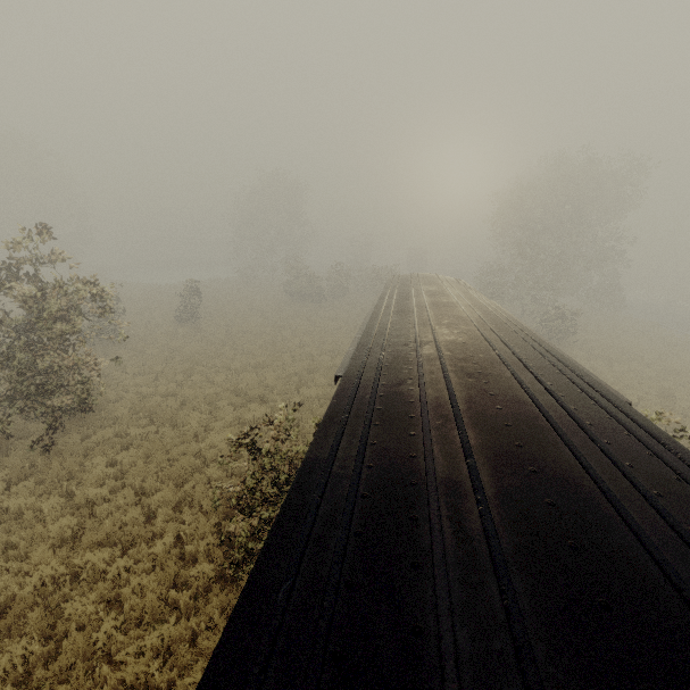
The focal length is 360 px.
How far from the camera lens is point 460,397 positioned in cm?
380

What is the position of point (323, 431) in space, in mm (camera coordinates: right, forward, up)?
(-207, 3480, -822)

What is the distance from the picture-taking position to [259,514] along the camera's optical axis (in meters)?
7.35

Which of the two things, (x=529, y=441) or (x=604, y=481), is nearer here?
(x=604, y=481)

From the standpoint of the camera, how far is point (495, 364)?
483cm

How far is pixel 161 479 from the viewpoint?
10829 millimetres

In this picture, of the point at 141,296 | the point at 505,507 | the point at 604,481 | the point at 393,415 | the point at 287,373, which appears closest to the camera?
the point at 505,507

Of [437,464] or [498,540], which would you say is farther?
[437,464]

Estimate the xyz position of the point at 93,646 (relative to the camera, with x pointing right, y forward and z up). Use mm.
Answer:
(-4442, 6524, -5321)

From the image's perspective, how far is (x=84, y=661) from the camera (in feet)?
21.1

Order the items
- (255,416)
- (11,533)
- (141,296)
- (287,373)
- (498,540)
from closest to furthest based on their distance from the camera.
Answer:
(498,540), (11,533), (255,416), (287,373), (141,296)

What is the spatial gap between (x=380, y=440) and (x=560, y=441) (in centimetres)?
150

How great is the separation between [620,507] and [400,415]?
1.77 meters

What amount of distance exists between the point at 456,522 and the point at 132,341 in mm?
25547

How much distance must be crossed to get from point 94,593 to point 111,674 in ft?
5.80

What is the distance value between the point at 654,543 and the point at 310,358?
1976 centimetres

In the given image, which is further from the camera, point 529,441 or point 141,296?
point 141,296

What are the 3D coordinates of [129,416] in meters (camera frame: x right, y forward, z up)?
(-8.47, 14.35, -2.80)

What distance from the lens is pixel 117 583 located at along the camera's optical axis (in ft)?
25.5

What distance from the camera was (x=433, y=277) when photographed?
15075mm

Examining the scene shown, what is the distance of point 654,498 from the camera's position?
2.40m
